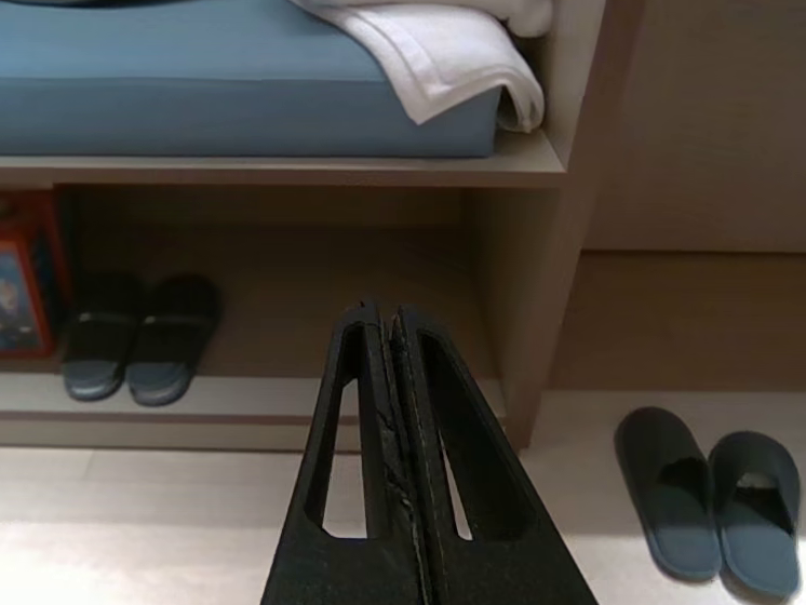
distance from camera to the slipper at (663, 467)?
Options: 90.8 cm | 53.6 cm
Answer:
90.8 cm
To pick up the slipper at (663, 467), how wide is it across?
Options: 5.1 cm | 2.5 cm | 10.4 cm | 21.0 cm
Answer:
10.4 cm
